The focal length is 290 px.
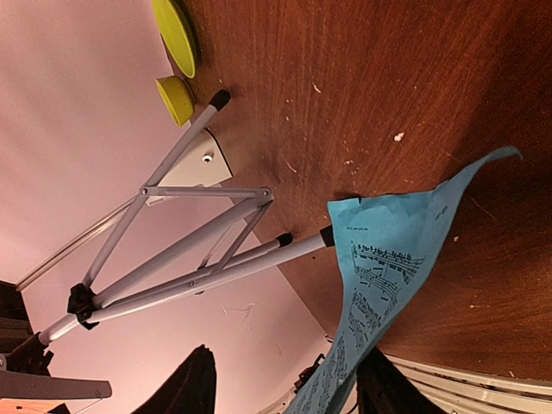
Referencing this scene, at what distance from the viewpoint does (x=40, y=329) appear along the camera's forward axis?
0.774 metres

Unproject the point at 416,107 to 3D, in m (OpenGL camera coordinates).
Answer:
(0.062, 0.045, -0.119)

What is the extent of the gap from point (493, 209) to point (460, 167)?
0.025 m

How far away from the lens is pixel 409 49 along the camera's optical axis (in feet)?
0.338

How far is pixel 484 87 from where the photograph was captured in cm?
8.3

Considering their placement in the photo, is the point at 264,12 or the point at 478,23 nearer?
the point at 478,23

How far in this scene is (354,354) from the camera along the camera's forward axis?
8.9cm

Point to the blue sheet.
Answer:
[388,258]

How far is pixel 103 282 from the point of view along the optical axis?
853 mm

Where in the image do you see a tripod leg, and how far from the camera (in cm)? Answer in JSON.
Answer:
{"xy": [191, 238], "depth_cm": 33.0}

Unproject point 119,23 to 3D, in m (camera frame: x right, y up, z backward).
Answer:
(-0.316, 0.356, -0.438)

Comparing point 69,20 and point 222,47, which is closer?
point 222,47

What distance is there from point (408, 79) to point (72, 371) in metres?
1.170

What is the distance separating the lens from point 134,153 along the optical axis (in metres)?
0.779

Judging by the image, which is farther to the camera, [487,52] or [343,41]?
[343,41]

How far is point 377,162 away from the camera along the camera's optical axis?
171mm

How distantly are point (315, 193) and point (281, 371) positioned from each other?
2.324 feet

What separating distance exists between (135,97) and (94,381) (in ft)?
2.048

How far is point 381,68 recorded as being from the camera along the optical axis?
12.4 cm
